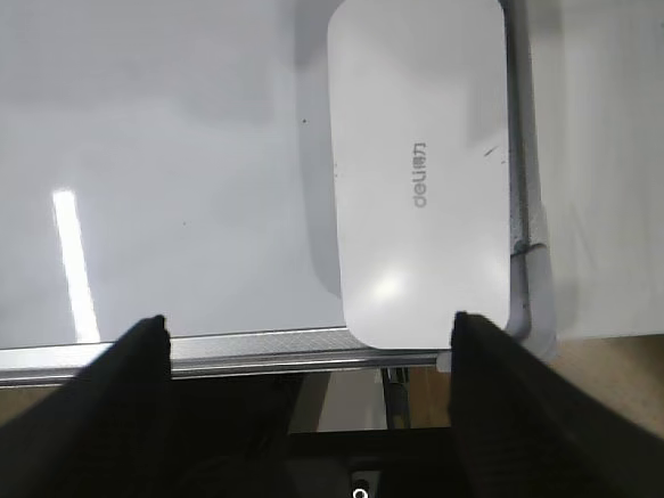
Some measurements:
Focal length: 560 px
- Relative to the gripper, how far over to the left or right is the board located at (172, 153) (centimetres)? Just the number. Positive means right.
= -5.9
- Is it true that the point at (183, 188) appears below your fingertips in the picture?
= no
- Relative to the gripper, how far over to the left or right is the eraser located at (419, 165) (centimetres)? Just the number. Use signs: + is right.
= 4.4
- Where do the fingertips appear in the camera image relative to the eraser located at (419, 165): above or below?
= below
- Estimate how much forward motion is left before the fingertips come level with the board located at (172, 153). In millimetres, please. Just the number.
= 151
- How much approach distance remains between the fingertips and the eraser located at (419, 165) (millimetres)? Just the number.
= 99
